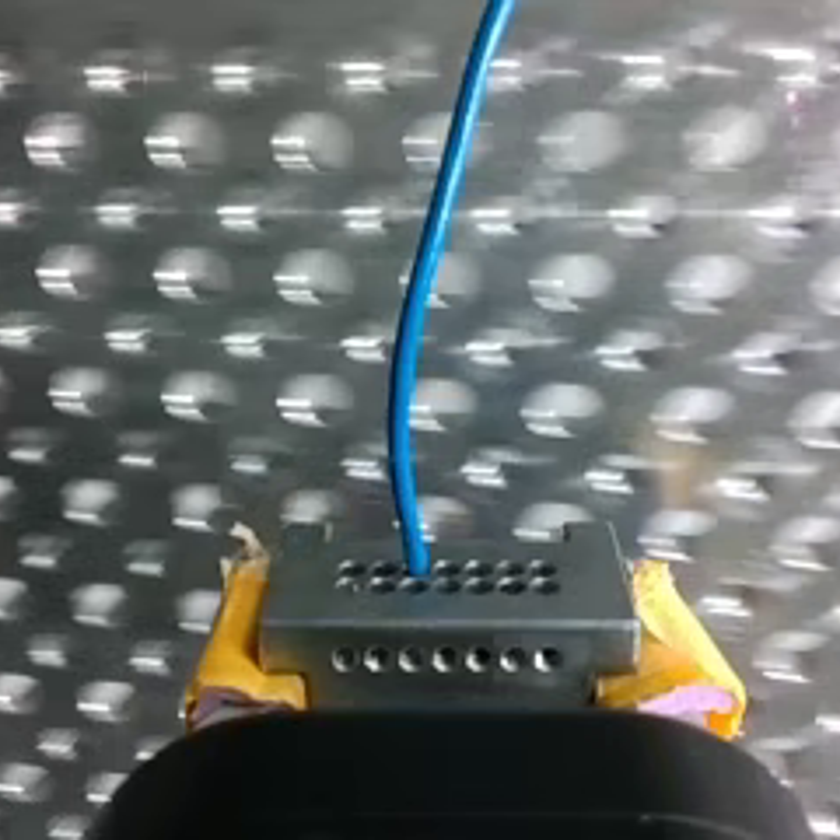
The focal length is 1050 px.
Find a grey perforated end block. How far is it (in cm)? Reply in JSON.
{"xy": [488, 635], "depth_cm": 11.1}
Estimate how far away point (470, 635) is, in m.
0.11
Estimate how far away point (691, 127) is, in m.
0.15
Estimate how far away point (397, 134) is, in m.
0.15
